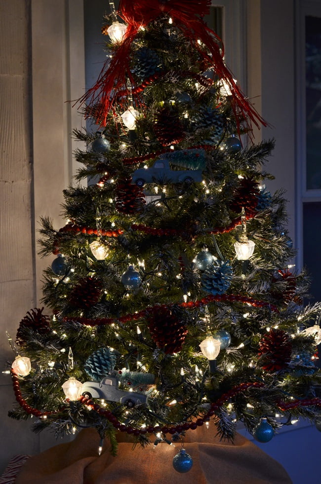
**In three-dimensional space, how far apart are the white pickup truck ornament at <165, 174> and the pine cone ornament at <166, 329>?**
1.0 ft

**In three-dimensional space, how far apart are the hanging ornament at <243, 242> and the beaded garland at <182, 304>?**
0.6 ft

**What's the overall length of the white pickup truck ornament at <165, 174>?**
0.5 ft

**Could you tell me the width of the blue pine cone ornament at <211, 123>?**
0.2 ft

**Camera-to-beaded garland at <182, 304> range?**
5.1 ft

